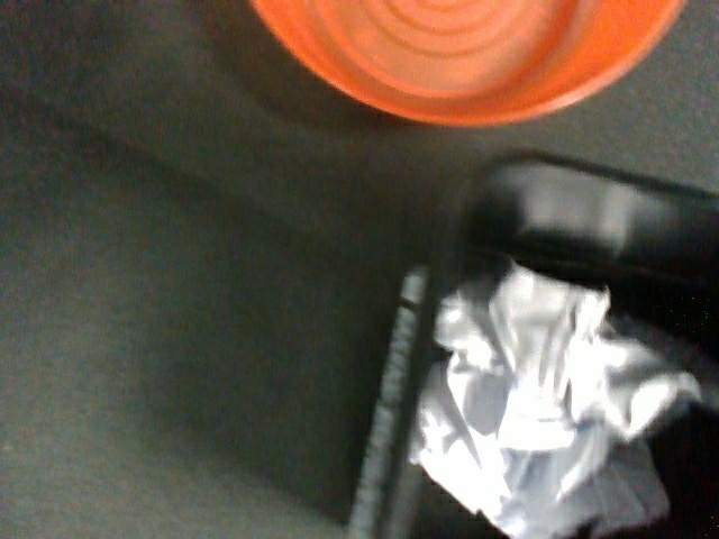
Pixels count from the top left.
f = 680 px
Input: From where this photo was taken, how far away is the spot at <160, 484>?
Output: roughly 21.2 centimetres
Input: Distance of the spot at <84, 168> from the lens?
Output: roughly 21.4 centimetres
Input: how far away is the spot at <75, 276> from the camera in this shot
Output: roughly 21.4 centimetres
Input: Could you estimate how far the spot at <138, 410> is from the camera?
Output: roughly 21.3 centimetres
